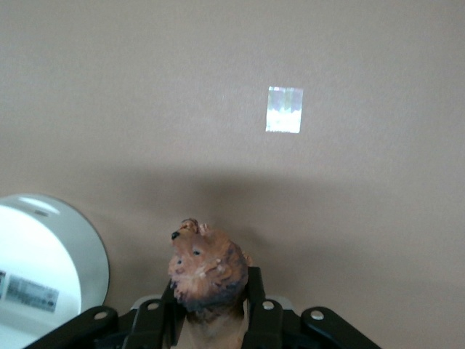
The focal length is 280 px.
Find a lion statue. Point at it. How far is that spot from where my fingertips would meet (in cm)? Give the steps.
Where the fingertips would meet: at (217, 284), depth ≈ 16.4 cm
Lion statue: at (207, 265), depth ≈ 11.4 cm
Ahead = object depth - fingertip depth = 11.4 - 16.4 = -5.0 cm
Right of the fingertips ≈ -0.1 cm
Down from the fingertips ≈ -2.7 cm
Distance = sqrt(ahead^2 + right^2 + down^2) = sqrt((-5.0)^2 + (-0.1)^2 + (-2.7)^2) = 5.7 cm
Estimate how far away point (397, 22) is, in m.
0.185
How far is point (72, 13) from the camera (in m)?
0.191
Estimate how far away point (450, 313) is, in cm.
20.5
